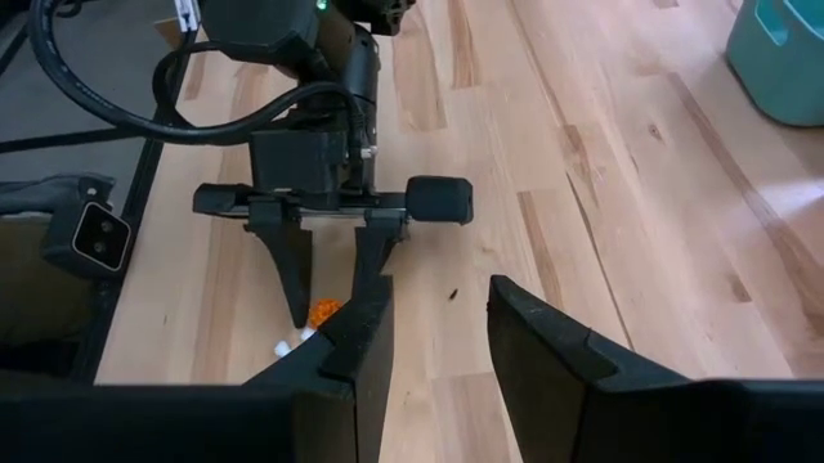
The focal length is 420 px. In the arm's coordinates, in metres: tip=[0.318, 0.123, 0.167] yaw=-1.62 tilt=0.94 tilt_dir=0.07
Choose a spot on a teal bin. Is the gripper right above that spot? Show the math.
Teal bin: pixel (777, 39)
Where the gripper would land: (471, 415)
Offset right in the picture ~ 0.256 m
Offset up in the picture ~ 0.257 m
Picture right, in the arm's axes = (cos(yaw), sin(yaw)) = (cos(-1.62), sin(-1.62)) = (-0.049, -0.999)
Picture up, in the arm's axes = (-sin(yaw), cos(yaw)) = (0.999, -0.049)
Move = offset right * picture right + offset up * picture up = 0.256 * (-0.049, -0.999) + 0.257 * (0.999, -0.049) = (0.244, -0.268) m
Target = tip + move = (0.318, 0.123) + (0.244, -0.268) = (0.562, -0.145) m
Length of the move = sqrt(0.244**2 + (-0.268)**2) = 0.362 m
Lined up (within 0.02 m)? 0.362 >= 0.02, so no
